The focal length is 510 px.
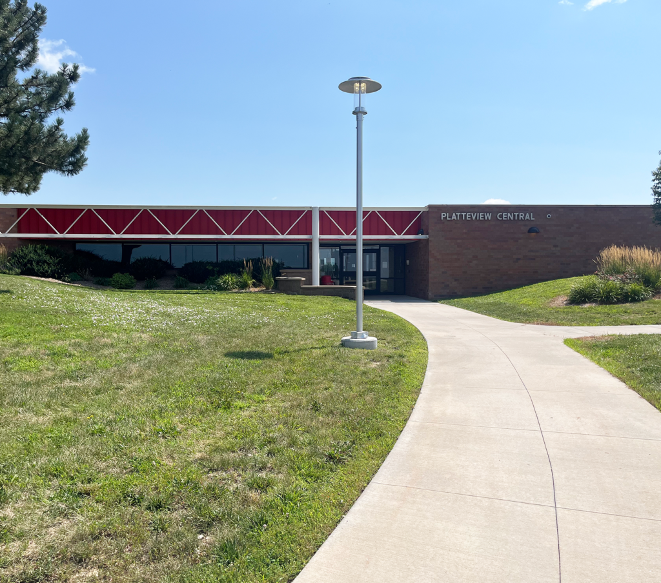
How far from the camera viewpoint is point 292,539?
3.09m

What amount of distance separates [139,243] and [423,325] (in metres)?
18.6

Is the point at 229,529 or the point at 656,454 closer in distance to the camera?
the point at 229,529

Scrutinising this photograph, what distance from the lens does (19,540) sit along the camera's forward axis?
9.73 ft

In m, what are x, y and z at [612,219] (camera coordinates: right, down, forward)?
(13.22, -3.38, 23.72)

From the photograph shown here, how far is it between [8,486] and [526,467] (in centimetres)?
391

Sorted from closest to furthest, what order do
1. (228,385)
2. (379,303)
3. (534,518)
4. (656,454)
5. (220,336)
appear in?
1. (534,518)
2. (656,454)
3. (228,385)
4. (220,336)
5. (379,303)

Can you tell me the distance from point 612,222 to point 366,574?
25162 millimetres

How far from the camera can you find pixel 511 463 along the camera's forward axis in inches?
167

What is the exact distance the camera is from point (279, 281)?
21.6m

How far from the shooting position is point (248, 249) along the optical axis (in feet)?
88.8

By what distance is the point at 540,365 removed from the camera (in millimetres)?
7793

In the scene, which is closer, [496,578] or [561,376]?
[496,578]

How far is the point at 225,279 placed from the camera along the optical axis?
22016mm

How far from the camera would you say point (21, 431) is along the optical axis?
14.8 feet

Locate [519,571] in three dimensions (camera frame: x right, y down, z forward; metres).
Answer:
(1.05, 1.56, 2.81)

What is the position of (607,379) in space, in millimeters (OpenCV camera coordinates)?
(3778, 1203, 6902)

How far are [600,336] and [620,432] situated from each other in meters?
5.74

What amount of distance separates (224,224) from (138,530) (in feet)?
71.2

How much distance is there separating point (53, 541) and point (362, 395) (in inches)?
145

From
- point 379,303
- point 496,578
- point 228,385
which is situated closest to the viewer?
point 496,578

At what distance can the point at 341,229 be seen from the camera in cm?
2436

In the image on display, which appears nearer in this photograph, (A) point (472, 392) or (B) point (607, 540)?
(B) point (607, 540)
